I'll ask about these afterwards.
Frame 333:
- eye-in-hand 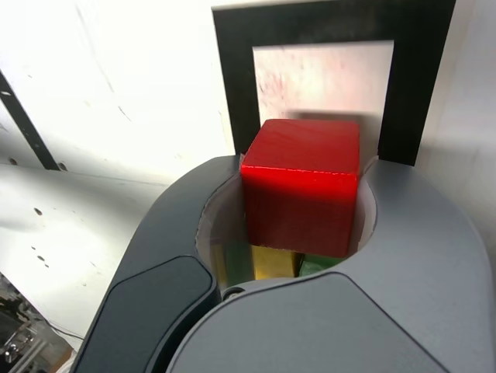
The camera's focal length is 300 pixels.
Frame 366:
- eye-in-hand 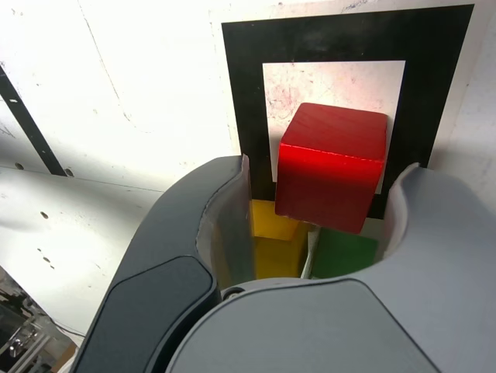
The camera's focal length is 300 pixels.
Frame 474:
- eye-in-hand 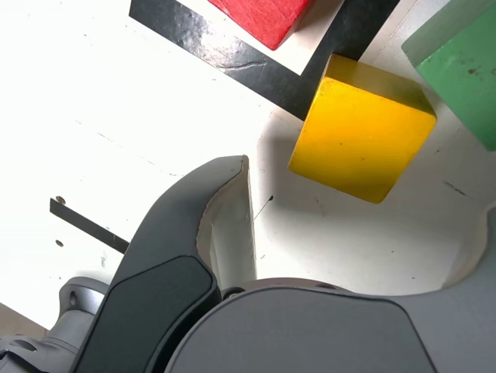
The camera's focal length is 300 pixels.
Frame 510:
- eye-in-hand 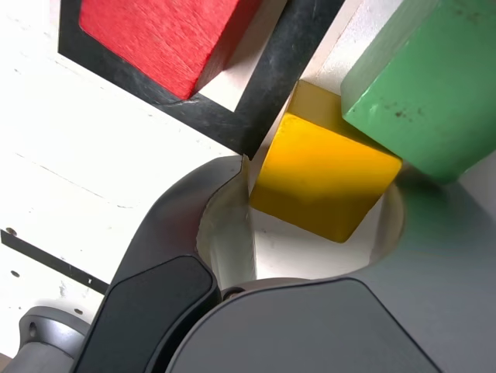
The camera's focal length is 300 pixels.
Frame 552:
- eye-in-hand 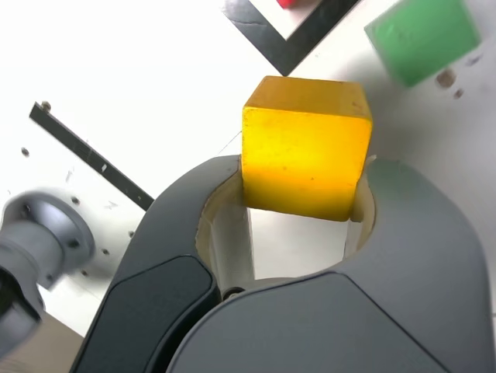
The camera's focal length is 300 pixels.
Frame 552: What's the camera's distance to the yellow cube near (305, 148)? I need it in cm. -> 9.5 cm
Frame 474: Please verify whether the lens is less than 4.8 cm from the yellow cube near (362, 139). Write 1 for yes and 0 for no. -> 0
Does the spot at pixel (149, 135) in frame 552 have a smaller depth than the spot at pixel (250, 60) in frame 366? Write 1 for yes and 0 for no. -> 0
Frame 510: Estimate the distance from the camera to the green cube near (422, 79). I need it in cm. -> 7.2 cm
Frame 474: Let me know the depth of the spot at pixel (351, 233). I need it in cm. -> 18.2 cm
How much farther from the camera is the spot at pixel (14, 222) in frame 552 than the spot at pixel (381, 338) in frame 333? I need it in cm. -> 26.8 cm
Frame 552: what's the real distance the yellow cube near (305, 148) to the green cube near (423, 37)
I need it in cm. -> 12.1 cm
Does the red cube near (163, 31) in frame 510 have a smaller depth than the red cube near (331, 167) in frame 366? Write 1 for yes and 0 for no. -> 1
